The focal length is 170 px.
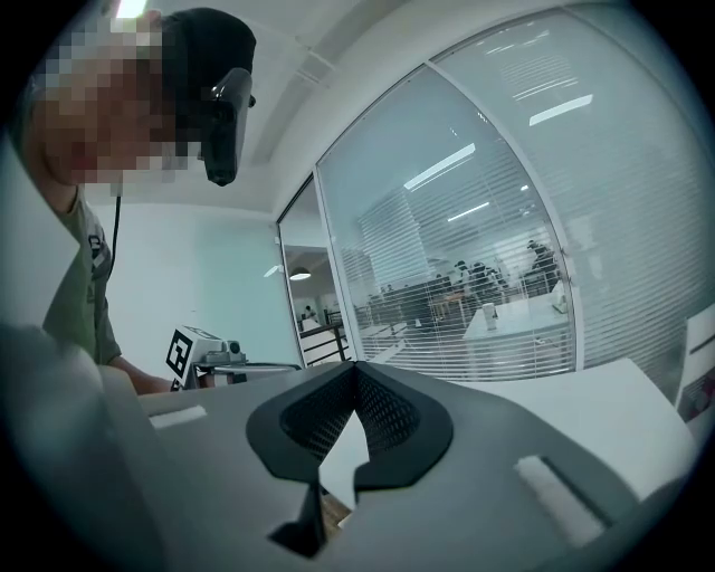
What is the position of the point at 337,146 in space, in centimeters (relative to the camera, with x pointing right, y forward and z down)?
(-15.6, 105.4, -100.3)

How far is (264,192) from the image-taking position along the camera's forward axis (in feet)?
5.562

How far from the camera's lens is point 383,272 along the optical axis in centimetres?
87.4

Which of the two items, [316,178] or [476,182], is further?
[316,178]

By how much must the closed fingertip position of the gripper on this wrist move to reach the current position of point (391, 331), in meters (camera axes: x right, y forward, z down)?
(0.178, 0.752, 0.207)

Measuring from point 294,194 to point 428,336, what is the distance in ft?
5.194

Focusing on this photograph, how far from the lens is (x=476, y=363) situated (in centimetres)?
56.1

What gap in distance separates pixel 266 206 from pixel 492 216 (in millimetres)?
2092

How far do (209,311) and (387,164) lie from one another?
6.094ft

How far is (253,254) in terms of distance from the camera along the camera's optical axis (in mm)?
1620

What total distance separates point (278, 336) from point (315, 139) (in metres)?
1.882

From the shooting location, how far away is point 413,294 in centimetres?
76.5

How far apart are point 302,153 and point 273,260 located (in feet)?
3.702

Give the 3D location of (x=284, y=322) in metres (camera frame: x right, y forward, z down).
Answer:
(-0.797, 1.689, 0.433)

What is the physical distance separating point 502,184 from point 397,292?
645mm

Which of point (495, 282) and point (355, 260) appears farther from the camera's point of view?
point (355, 260)

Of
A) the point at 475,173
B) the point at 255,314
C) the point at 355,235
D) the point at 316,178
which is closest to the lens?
the point at 475,173

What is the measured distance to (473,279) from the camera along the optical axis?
0.579 meters

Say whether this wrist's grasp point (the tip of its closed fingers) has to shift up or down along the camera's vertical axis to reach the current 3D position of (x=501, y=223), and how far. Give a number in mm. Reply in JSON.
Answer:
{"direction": "up", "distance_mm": 262}

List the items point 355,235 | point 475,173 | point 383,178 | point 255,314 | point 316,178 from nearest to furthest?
point 475,173
point 383,178
point 355,235
point 316,178
point 255,314

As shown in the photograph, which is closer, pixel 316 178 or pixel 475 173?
pixel 475 173

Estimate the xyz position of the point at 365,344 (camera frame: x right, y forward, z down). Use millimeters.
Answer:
(42, 984, 381)

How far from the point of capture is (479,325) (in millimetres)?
563

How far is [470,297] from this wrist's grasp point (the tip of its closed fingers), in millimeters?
655

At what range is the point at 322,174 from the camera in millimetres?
1190

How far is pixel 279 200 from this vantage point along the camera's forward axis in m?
1.593

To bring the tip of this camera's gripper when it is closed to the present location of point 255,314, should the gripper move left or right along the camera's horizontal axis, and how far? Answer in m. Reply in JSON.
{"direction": "left", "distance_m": 1.032}
